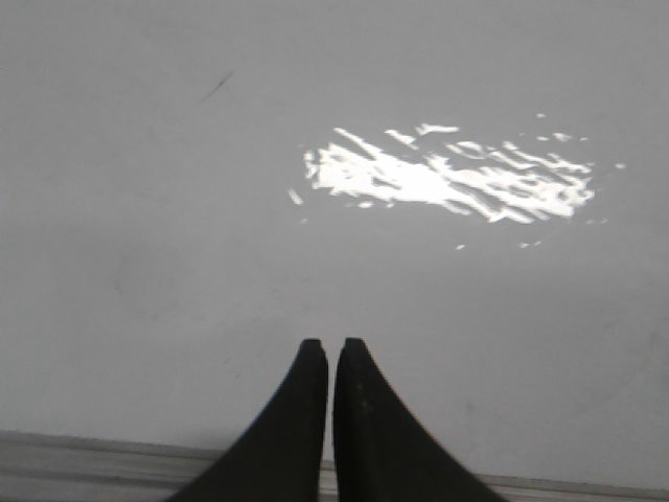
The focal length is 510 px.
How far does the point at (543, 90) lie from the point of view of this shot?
Roughly 20.8 centimetres.
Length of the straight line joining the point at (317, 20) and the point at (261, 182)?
Roughly 7.2 centimetres.
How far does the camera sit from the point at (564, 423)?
Roughly 16.9 centimetres.
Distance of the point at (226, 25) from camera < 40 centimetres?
Yep.
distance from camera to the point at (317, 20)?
Roughly 20.4 centimetres.
